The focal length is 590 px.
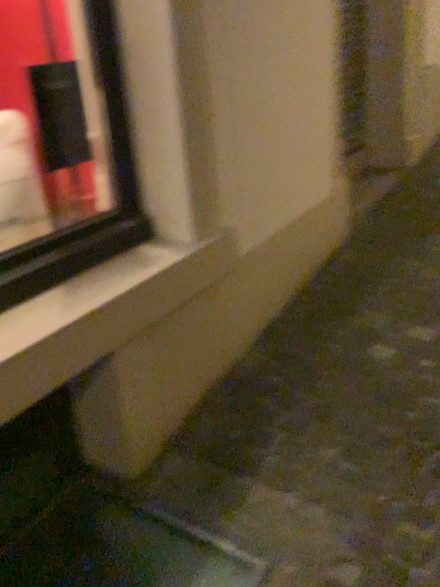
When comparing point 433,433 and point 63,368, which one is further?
point 433,433

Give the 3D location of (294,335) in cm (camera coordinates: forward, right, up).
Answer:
(241, 30, -17)

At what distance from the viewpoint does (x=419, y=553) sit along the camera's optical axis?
1516 millimetres

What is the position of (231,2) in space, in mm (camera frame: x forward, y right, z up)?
(2009, 42, 1010)

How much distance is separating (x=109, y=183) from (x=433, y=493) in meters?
1.34

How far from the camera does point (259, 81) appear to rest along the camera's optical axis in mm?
2268

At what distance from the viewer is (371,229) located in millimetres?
3277

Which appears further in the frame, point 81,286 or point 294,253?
point 294,253

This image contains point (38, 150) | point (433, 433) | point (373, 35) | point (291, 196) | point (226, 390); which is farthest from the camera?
point (373, 35)

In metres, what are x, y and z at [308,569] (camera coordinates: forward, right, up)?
(1.51, 0.22, -0.69)

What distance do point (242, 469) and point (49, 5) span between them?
1575 mm

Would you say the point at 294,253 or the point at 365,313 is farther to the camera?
the point at 294,253

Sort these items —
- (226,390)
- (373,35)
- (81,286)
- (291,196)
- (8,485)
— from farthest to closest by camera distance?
(373,35), (291,196), (226,390), (8,485), (81,286)

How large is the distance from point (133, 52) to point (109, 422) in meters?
1.10

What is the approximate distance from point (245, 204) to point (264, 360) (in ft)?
2.02

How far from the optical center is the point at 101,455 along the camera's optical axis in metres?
1.79

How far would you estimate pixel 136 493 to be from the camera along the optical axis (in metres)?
1.77

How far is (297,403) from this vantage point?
6.70 ft

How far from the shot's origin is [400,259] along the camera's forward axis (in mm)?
2915

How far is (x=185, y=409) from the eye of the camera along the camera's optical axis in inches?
81.7

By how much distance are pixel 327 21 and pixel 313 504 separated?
10.7ft

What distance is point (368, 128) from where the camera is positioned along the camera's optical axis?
4.01 meters

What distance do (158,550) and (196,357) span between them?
729 millimetres
